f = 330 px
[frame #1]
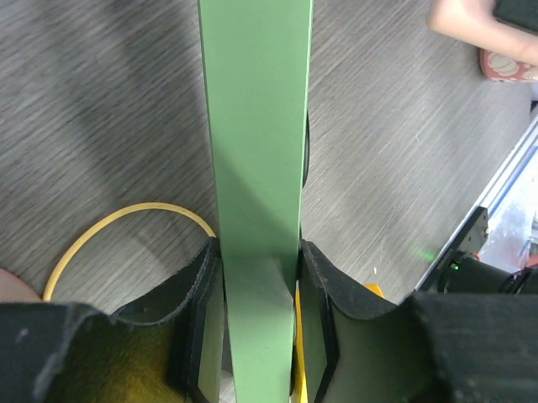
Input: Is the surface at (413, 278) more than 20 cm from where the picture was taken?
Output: Yep
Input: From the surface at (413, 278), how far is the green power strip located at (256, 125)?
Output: 34 cm
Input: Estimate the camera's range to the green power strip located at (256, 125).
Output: 9 cm
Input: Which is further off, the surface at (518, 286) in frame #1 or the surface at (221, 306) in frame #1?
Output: The surface at (518, 286) in frame #1
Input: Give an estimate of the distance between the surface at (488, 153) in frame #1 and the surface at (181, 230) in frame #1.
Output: 40 cm
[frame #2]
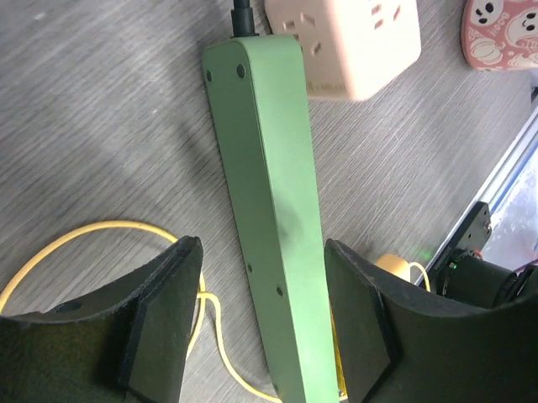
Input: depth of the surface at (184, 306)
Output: 12 cm
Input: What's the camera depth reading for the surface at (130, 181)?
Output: 16 cm
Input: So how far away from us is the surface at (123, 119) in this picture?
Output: 15 cm
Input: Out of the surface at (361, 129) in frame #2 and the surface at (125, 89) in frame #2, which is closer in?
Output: The surface at (125, 89) in frame #2
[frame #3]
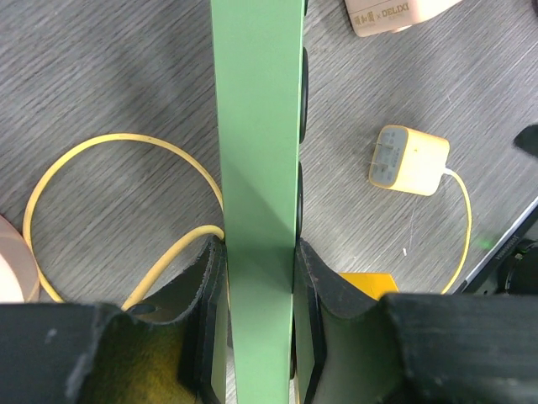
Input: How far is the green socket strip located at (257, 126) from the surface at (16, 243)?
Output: 12 cm
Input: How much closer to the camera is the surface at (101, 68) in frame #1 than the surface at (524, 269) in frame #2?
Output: 22 cm
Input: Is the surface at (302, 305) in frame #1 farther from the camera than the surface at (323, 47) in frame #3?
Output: Nope
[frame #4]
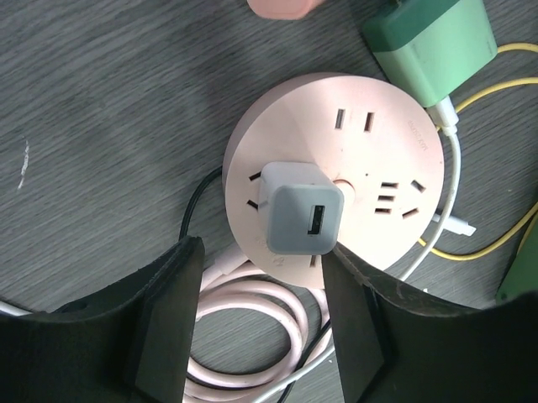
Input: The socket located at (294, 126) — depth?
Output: 13 cm
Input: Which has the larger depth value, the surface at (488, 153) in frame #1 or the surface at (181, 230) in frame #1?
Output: The surface at (488, 153) in frame #1
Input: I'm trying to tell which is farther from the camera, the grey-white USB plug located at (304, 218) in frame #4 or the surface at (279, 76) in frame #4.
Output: The surface at (279, 76) in frame #4
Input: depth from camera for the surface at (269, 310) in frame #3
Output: 14 cm
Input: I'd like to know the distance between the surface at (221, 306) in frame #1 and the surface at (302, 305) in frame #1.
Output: 3 cm
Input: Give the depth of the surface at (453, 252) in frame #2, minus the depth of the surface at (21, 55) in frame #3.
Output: 25 cm
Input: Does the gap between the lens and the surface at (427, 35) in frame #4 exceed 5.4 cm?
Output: Yep
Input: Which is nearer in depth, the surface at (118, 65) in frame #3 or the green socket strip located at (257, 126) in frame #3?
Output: The green socket strip located at (257, 126) in frame #3
